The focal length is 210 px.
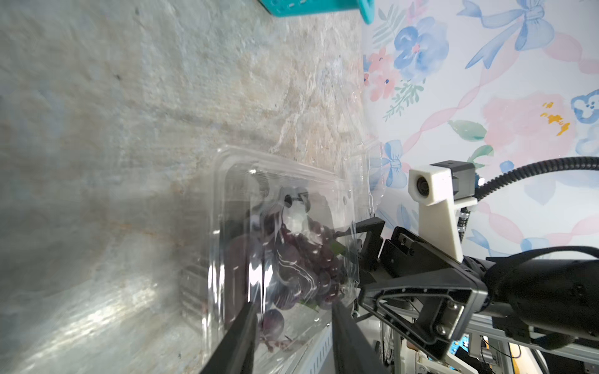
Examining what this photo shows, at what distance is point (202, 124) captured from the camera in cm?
16.3

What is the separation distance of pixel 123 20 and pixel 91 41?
0.078 ft

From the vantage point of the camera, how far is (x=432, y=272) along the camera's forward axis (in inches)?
7.25

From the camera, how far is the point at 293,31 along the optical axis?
0.924 feet

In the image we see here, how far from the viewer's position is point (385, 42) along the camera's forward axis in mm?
627

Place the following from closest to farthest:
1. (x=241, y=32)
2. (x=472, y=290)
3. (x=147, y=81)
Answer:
1. (x=147, y=81)
2. (x=472, y=290)
3. (x=241, y=32)

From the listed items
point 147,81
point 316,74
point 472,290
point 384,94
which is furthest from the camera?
point 384,94

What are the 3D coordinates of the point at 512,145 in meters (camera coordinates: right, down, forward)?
(0.535, -0.106, 0.515)

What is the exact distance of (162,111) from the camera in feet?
0.456

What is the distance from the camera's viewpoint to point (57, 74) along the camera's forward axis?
9.9 cm

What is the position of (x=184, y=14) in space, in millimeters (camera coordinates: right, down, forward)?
(-81, -121, 153)

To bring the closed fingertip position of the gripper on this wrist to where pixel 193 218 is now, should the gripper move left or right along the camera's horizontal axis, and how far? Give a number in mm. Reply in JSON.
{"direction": "left", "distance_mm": 76}

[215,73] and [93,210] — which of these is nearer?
[93,210]

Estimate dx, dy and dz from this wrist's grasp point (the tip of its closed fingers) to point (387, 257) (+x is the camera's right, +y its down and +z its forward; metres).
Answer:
(0.108, 0.023, 0.150)

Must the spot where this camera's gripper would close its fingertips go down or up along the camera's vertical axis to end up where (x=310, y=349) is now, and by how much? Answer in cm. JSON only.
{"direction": "down", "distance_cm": 16.7}

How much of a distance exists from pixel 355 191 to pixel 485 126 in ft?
1.227

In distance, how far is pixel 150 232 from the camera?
0.132 metres

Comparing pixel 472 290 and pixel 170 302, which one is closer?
pixel 170 302

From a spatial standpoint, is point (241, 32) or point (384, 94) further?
point (384, 94)

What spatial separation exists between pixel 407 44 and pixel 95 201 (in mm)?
764

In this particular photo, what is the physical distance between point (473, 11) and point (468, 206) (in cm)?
60.6

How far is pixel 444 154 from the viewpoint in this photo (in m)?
0.588

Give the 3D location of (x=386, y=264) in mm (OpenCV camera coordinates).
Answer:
(107, 81, 244)

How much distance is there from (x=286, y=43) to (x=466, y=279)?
0.996 ft

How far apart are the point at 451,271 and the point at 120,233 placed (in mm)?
247

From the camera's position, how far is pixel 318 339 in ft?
1.067

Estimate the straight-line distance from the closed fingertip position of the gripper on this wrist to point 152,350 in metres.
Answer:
0.106
